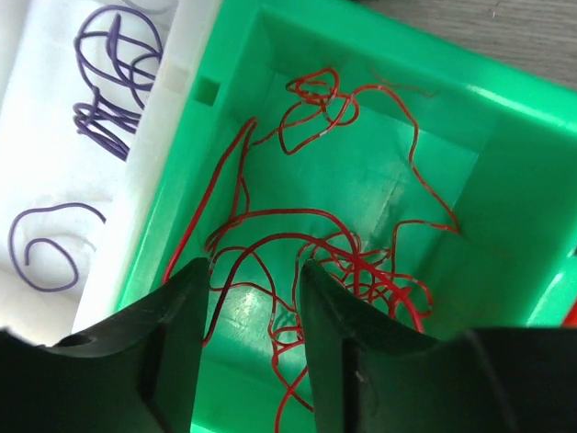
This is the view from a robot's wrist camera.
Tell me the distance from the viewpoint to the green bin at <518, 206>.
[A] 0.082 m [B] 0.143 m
[B]
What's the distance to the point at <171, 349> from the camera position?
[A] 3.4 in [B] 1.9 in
[A]
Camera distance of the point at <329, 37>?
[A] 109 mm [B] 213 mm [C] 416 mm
[A]
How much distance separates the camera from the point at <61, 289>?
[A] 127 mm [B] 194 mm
[B]
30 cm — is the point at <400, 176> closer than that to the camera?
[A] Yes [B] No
[A]
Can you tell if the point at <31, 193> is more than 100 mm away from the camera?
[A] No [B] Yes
[B]
